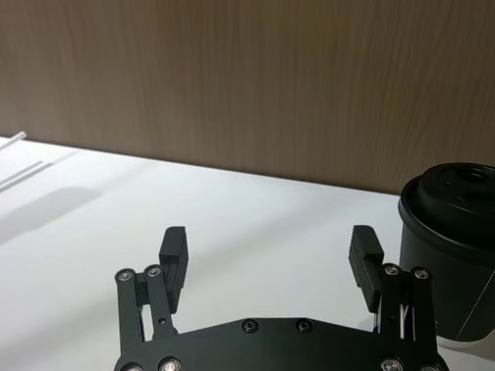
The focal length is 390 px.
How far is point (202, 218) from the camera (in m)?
0.39
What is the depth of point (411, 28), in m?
0.33
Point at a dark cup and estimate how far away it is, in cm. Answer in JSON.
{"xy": [473, 246], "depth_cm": 19.9}
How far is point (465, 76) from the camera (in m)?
0.34
